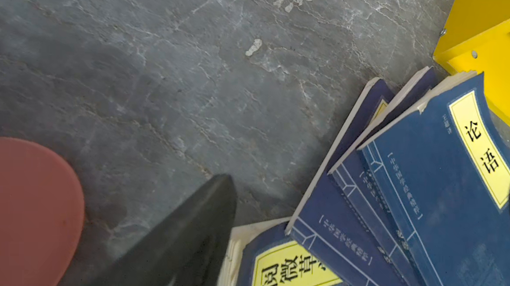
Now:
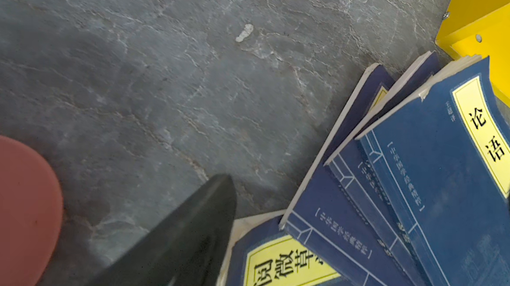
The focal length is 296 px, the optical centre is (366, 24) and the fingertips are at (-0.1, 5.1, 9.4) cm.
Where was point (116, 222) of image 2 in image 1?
[132, 225]
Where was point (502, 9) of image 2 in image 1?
[496, 27]
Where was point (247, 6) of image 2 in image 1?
[256, 22]
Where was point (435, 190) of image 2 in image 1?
[433, 199]
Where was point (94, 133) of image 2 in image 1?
[113, 141]
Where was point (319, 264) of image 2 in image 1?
[322, 269]
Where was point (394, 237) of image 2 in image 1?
[393, 244]
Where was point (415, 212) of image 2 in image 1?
[414, 220]
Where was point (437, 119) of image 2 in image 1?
[435, 132]
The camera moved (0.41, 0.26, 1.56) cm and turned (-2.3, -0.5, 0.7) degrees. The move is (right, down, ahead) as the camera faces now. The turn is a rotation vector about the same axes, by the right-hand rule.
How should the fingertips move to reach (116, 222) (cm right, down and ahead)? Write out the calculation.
Same point in image 1: (132, 225)
Lens distortion: small
Without the rotation = (132, 225) rotated by (2.3, 0.5, -0.7) degrees = (144, 210)
Parallax in x = 144 − 116 = 28 px
Pixels from centre = 144 − 366 = -222 px
Depth = (focal length × move right − pixels from centre × move ahead) ÷ parallax = (296 × 0.41 − (-222) × 1.56) ÷ 28 = (121.36 − (-346.32)) ÷ 28 = 467.68 ÷ 28 = 16.7 cm
Right of the camera ≈ -14.2 cm
Down from the camera ≈ 10.5 cm
From the fingertips = (right, down, depth) − fingertips = (-14.2, 10.5, 16.7) − (-0.1, 5.1, 9.4) = (-14.1, 5.4, 7.3) cm
Would closing now pinch that exact spot? no
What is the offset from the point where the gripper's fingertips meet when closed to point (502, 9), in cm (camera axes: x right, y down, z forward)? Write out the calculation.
Same point in image 1: (496, 27)
Lens distortion: small
Without the rotation = (496, 27) rotated by (2.3, 0.5, -0.7) degrees = (499, 13)
Parallax in y = 13 − 9 = 4 px, too small to triangulate
Depth by eye ≈ 24.9 cm
Right of the camera = (x − centre x) × depth ÷ focal length = (502 − 366) × 24.9 ÷ 296 = 11.4 cm
Down from the camera = (y − centre y) × depth ÷ focal length = (9 − 24) × 24.9 ÷ 296 = -1.3 cm
From the fingertips = (right, down, depth) − fingertips = (11.4, -1.3, 24.9) − (-0.1, 5.1, 9.4) = (11.5, -6.4, 15.5) cm
Would closing now pinch that exact spot? no
